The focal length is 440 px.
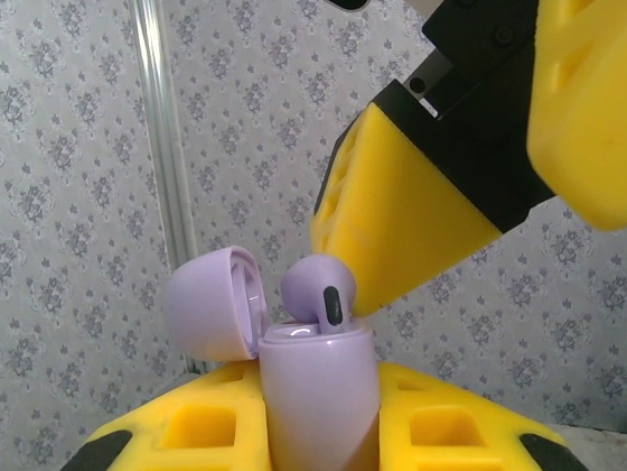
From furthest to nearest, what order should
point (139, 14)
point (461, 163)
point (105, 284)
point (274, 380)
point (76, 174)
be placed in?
point (139, 14), point (105, 284), point (76, 174), point (461, 163), point (274, 380)

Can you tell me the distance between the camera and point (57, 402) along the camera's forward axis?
2.056ft

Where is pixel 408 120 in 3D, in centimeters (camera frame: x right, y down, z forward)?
(2.9, -3.6, 13.5)

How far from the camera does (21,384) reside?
0.580 metres

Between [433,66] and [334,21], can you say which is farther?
[334,21]

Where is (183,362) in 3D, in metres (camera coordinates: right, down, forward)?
(-0.256, 0.249, 0.871)

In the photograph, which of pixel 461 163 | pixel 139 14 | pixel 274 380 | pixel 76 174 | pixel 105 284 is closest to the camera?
pixel 274 380

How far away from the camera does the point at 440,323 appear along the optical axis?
0.697m

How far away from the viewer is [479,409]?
0.069m

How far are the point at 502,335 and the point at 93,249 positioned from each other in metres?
0.642

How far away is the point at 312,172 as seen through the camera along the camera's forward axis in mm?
725

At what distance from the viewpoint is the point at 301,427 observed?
0.067 m

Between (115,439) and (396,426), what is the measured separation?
40 mm

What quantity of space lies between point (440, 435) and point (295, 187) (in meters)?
0.684

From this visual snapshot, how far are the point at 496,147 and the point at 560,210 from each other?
53.6cm

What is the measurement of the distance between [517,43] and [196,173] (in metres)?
0.751

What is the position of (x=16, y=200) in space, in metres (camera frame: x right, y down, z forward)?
(-0.391, -0.047, 0.575)

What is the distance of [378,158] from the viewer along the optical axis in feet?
0.410

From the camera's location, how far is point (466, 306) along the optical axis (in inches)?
26.60

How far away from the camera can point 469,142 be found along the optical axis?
0.143 metres

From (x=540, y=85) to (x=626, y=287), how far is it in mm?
667

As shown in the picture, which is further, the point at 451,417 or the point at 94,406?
the point at 94,406
